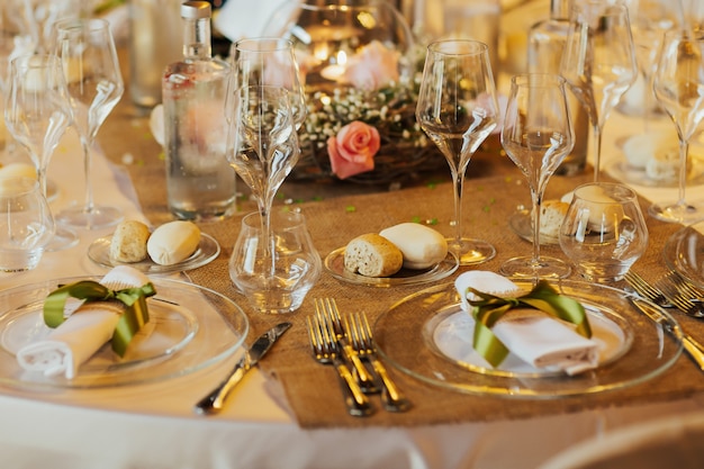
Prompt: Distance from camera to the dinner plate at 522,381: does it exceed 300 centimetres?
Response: no

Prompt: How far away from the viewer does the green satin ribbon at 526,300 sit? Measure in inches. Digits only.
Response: 60.4

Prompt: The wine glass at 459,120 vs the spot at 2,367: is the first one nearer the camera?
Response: no

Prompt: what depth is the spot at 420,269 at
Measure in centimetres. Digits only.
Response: 176.0

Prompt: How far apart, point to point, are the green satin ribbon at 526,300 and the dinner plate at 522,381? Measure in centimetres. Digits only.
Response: 11.4

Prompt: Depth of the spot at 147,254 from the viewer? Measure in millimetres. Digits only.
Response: 1808

